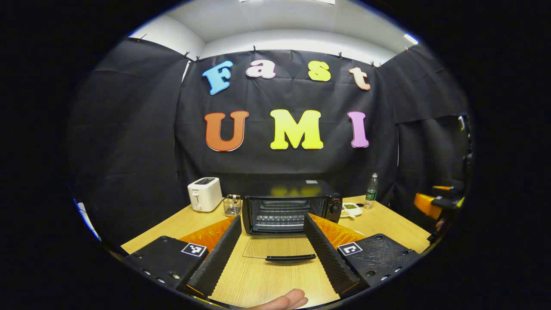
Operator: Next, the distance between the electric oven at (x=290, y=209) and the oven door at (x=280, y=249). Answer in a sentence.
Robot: Between the electric oven at (x=290, y=209) and the oven door at (x=280, y=249), the distance is 0.245 m.
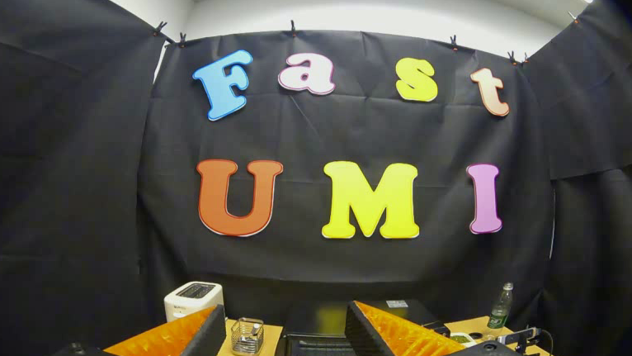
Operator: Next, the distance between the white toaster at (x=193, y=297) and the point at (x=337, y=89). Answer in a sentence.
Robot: Between the white toaster at (x=193, y=297) and the point at (x=337, y=89), the distance is 0.927 m.
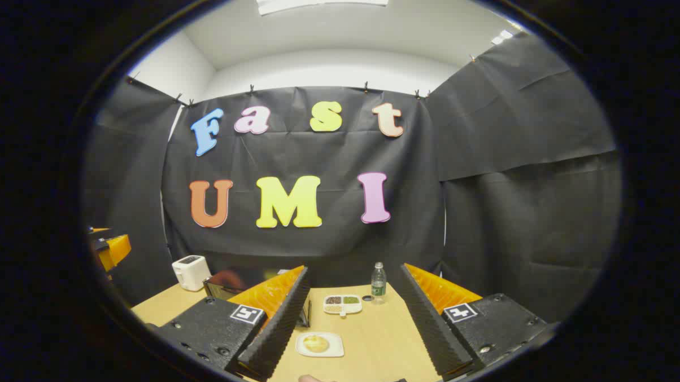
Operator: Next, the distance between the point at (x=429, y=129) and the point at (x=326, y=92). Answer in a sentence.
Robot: Between the point at (x=429, y=129) and the point at (x=326, y=92), the distance is 0.748 m.
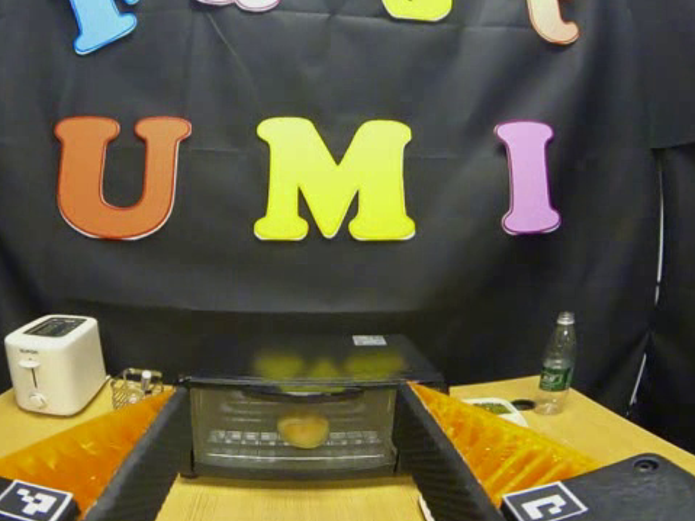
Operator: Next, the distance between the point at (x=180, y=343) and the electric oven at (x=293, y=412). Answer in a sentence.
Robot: Between the point at (x=180, y=343) and the electric oven at (x=293, y=412), the distance is 0.431 m.
